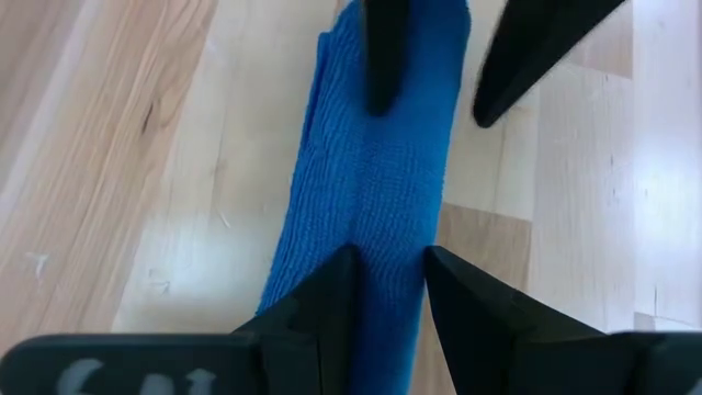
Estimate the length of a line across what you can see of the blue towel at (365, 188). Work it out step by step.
Physical span: about 4.4 cm
Edge pixels: (294, 176), (440, 202)
Span in pixels = sqrt((440 - 294)^2 + (202 - 176)^2) = 148 px
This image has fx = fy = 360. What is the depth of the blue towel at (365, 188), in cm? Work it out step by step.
Depth = focal length * physical span / span in pixels = 360 * 4.4 / 148 = 10.7 cm
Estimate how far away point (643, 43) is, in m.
0.14
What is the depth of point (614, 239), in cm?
12.4
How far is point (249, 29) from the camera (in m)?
0.13
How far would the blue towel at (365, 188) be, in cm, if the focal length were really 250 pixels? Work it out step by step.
Depth = focal length * physical span / span in pixels = 250 * 4.4 / 148 = 7.4 cm
